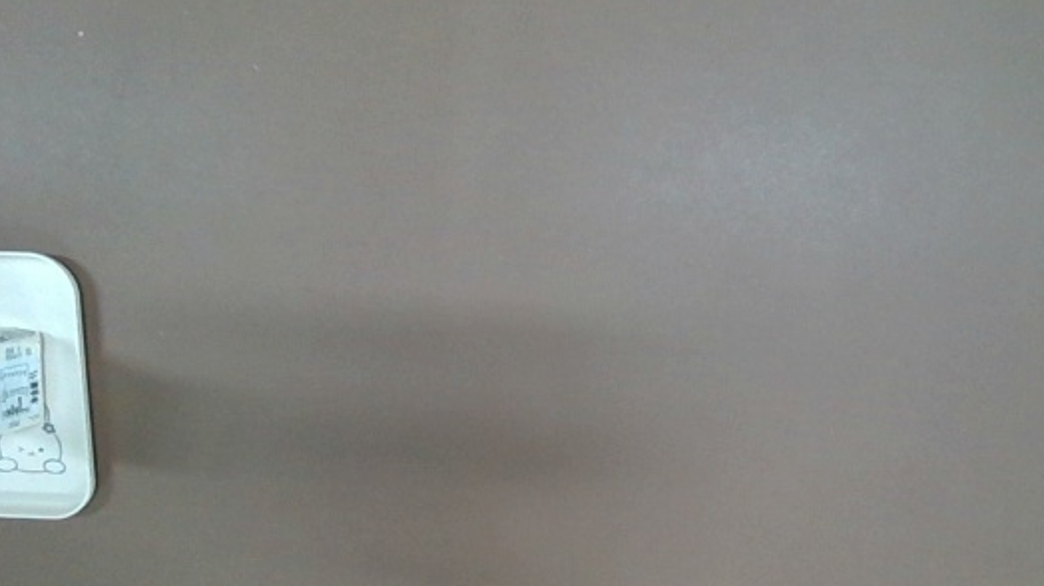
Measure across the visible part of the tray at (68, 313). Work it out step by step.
Physical span: about 22.2 cm
Edges: (34, 254), (34, 519)
Span in the image = 519 - 254 = 265 px
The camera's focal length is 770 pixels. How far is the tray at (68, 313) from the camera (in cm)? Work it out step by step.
Distance = focal length * physical span / span in the image = 770 * 22.2 / 265 = 64.5 cm
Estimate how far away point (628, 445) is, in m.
0.61
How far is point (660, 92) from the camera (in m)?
0.57
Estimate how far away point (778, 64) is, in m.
0.56
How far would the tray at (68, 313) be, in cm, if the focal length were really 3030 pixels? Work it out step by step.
Distance = focal length * physical span / span in the image = 3030 * 22.2 / 265 = 253.8 cm
